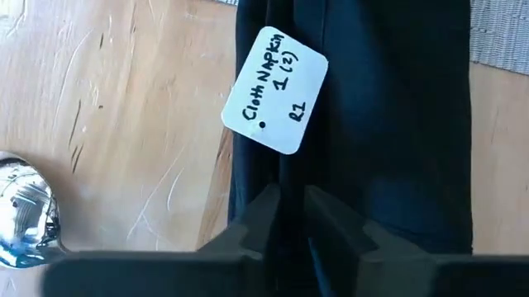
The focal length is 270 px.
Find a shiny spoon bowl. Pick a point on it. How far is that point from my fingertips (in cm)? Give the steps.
Where the fingertips would meet: at (291, 197), depth ≈ 11.0 cm
Shiny spoon bowl: at (24, 216), depth ≈ 12.7 cm
Forward = object depth − fingertip depth = 12.7 − 11.0 = 1.7 cm
Right of the fingertips ≈ -12.6 cm
Down from the fingertips ≈ 1.2 cm
Total distance = √(forward² + right² + down²) = √(1.7² + (-12.6)² + 1.2²) = 12.8 cm
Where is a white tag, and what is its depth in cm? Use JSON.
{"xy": [275, 91], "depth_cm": 11.6}
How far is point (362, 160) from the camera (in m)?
0.131
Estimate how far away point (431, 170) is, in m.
0.132
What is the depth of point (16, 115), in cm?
13.7
